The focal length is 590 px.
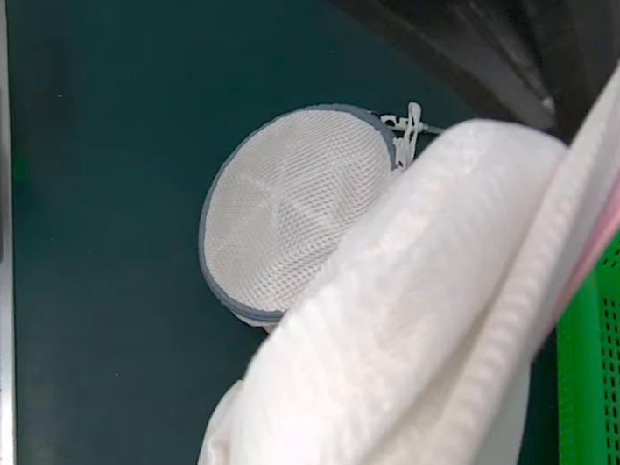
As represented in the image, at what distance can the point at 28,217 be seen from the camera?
1.539ft

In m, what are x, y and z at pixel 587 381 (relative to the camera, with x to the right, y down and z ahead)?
(0.165, 0.085, 0.374)

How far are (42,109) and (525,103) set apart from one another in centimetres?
50.8

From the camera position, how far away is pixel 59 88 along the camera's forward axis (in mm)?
556

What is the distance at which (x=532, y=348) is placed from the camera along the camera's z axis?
92mm

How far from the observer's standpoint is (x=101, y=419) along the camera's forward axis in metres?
0.39

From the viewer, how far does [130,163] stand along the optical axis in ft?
1.71

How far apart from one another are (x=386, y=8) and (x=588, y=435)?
0.30 m

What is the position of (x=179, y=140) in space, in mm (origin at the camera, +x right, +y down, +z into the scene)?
(-123, -80, 548)

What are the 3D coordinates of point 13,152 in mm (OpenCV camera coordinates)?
(-264, -66, 502)

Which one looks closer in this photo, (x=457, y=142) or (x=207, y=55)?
(x=457, y=142)

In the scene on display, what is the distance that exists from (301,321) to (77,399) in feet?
1.20

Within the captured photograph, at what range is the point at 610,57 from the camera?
11.2 cm

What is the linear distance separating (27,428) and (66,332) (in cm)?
7.1

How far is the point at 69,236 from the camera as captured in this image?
18.39 inches

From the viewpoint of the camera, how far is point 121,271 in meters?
0.46

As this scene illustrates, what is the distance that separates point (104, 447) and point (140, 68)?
0.36 meters

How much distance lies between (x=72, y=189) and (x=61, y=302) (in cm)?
10.5

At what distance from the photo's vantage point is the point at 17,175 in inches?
19.31
